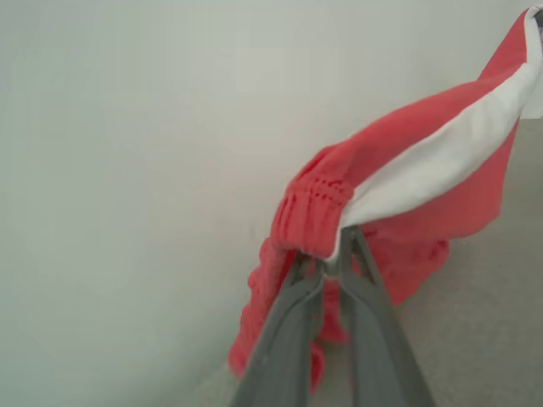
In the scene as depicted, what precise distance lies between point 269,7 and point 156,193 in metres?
0.207

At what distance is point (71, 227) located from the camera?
0.917 ft

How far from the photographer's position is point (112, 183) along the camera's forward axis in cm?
29.0

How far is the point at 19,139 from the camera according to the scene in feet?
0.818

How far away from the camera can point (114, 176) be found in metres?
0.291

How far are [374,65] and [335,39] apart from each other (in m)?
0.082

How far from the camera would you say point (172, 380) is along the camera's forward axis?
364 mm

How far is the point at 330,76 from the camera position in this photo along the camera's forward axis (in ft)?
1.334

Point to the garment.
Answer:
(430,160)

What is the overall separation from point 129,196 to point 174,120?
0.074m

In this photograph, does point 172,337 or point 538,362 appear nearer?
point 538,362

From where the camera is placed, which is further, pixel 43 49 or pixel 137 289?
pixel 137 289

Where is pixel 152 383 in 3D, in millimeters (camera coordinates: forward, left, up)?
(350, 120, -183)

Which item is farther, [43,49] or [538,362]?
[43,49]

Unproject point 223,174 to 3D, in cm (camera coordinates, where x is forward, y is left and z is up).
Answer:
(34.8, 4.6, 2.8)

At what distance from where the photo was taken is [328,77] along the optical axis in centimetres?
40.6

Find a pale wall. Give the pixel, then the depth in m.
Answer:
(89, 132), 0.273 m

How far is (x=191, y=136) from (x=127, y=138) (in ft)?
0.174

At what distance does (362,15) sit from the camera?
41.7 centimetres
